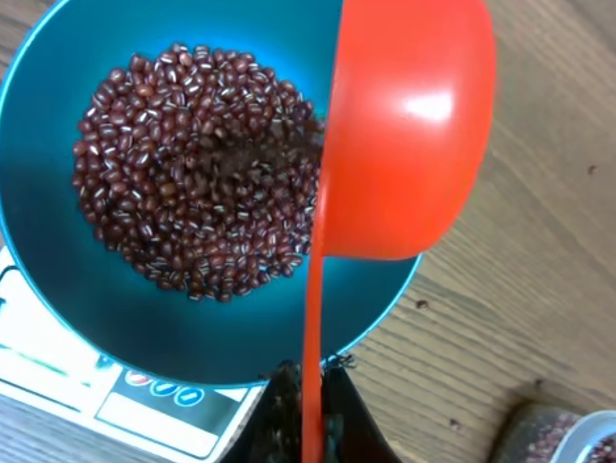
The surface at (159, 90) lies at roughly 193mm from the camera.
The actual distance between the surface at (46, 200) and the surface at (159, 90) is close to 67mm.
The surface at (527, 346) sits 330mm from the camera.
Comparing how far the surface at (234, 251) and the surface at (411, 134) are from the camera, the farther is the surface at (234, 251).
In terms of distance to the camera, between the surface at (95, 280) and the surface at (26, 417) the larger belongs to the surface at (26, 417).
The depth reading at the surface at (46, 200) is 166mm.
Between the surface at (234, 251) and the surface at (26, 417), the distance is 148mm.
